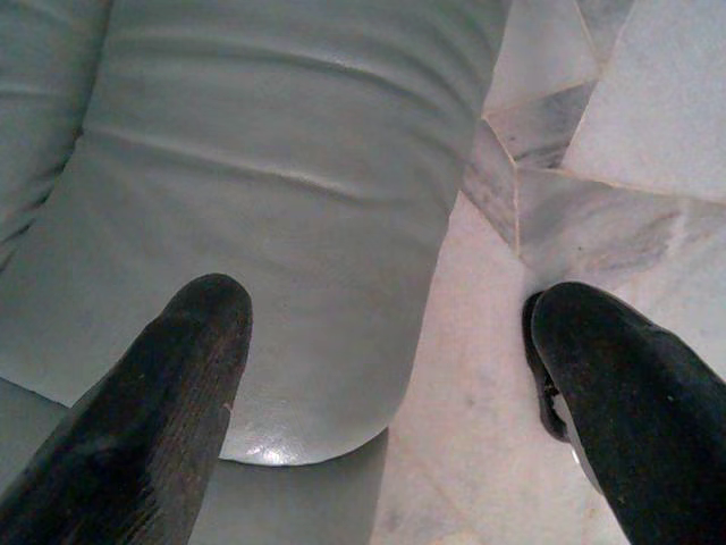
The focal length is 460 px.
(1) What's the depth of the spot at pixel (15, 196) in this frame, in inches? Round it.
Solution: roughly 11 in
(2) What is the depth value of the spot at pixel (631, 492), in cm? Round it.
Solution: roughly 7 cm
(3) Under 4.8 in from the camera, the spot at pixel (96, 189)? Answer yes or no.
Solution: no
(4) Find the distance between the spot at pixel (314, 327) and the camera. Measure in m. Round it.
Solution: roughly 0.25 m
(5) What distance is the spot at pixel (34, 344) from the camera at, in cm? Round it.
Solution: roughly 27 cm
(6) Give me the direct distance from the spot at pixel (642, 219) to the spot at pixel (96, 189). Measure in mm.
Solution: roughly 626 mm
